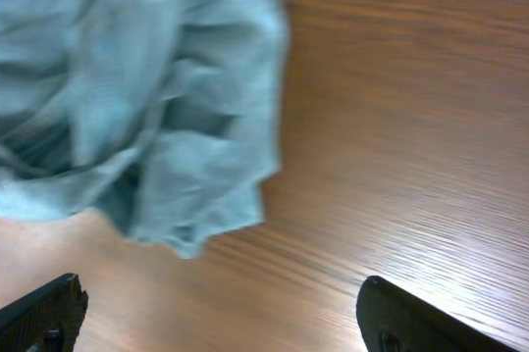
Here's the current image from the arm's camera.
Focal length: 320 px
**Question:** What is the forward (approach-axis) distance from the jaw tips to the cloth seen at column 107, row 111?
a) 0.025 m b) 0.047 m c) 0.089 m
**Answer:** c

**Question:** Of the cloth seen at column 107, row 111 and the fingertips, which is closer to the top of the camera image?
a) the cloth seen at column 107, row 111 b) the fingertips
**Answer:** a

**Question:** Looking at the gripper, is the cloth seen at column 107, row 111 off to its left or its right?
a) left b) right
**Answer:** a

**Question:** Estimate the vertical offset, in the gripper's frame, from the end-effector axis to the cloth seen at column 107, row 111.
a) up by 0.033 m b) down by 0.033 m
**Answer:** a

